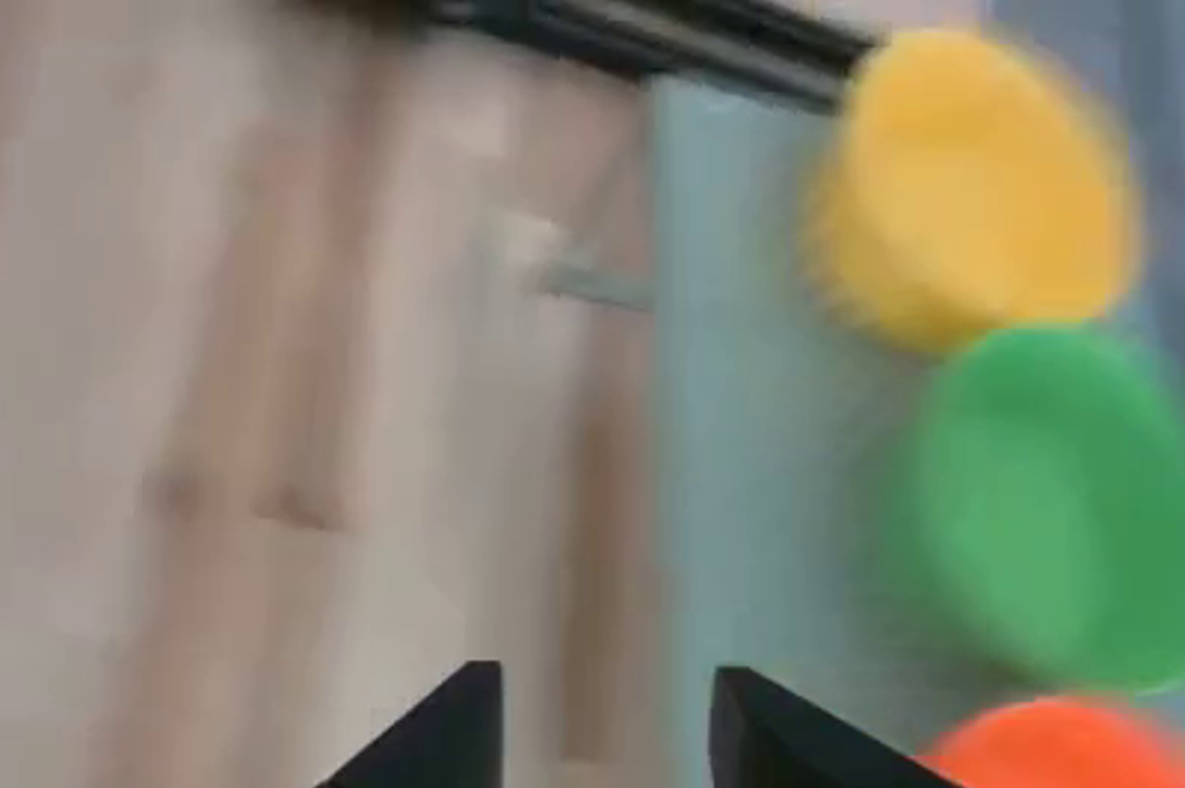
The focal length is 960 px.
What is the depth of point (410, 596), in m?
0.41
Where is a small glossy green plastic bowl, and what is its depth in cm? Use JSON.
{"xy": [1067, 534], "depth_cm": 32.5}
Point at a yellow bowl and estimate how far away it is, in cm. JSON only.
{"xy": [970, 194], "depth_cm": 31.8}
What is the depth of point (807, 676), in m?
0.30
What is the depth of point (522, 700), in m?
0.41
